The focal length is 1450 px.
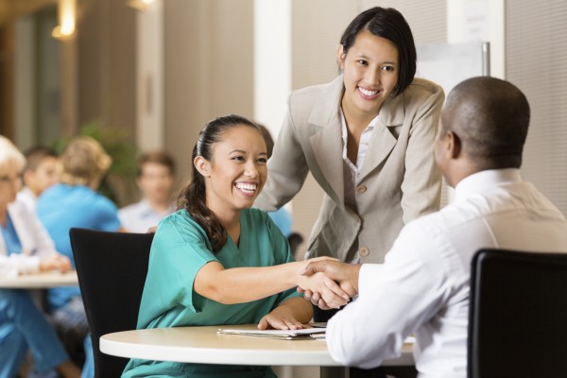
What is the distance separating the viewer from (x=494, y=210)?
2718 mm

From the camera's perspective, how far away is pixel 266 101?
9573 mm

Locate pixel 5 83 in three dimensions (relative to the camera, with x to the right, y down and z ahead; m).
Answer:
(-3.86, -1.46, 20.05)

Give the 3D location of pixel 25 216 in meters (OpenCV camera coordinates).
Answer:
(-1.34, 0.14, 7.50)

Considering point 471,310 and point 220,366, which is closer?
point 471,310

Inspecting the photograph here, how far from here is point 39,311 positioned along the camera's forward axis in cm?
736

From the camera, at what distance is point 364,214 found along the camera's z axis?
4553 millimetres

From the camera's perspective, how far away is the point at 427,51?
551 cm

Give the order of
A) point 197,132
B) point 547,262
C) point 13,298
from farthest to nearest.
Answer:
1. point 197,132
2. point 13,298
3. point 547,262

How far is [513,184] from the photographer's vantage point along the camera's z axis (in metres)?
2.80

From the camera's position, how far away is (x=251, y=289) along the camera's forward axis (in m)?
3.50

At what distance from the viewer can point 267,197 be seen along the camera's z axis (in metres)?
4.94

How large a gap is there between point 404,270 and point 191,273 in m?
1.07

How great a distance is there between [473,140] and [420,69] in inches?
110

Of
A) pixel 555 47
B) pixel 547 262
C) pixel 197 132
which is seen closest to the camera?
pixel 547 262

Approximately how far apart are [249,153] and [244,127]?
89 mm

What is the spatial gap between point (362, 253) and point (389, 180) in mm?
283

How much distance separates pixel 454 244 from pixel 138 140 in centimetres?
1171

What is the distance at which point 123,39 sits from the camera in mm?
14660

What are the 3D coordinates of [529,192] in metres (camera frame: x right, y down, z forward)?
(0.48, 0.01, 2.85)

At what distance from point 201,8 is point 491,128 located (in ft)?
31.2

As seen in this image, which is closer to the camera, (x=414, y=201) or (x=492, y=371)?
(x=492, y=371)

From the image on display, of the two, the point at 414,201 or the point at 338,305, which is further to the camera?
the point at 414,201
